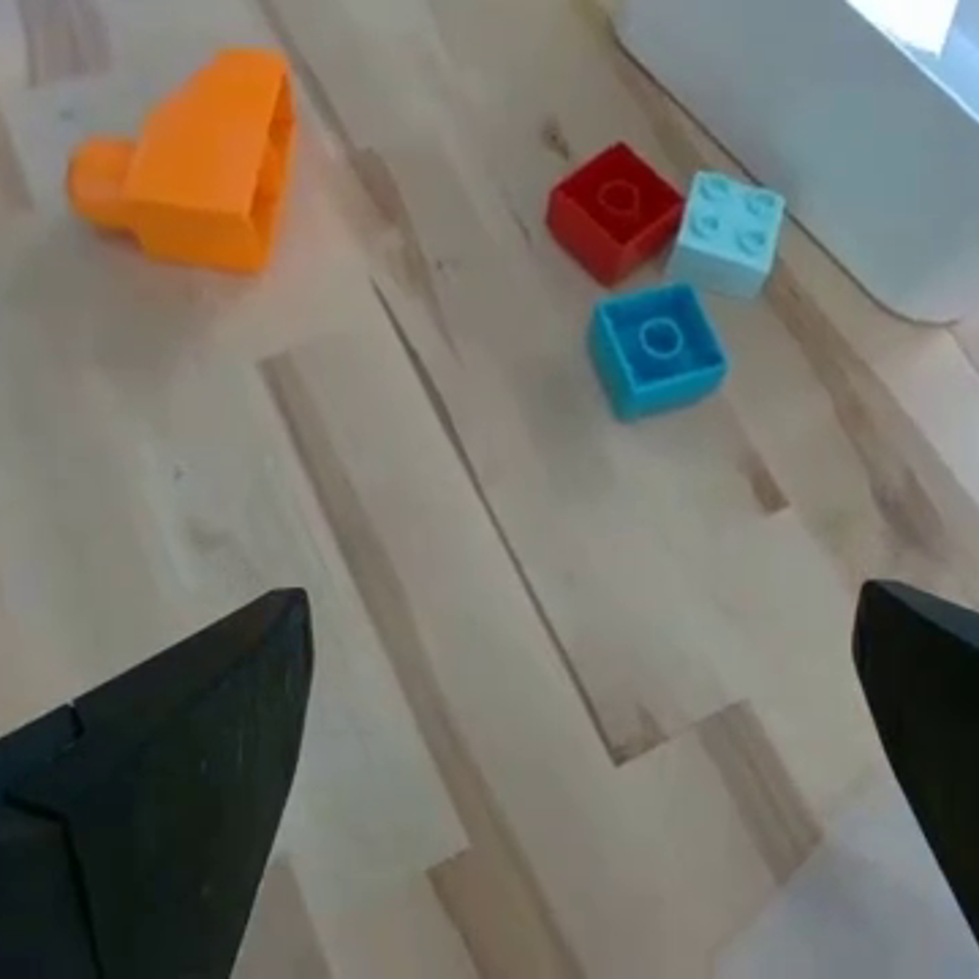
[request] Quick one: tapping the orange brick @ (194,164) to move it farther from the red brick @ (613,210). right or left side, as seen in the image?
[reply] right
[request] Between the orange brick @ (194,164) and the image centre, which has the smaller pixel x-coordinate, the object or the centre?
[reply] the object
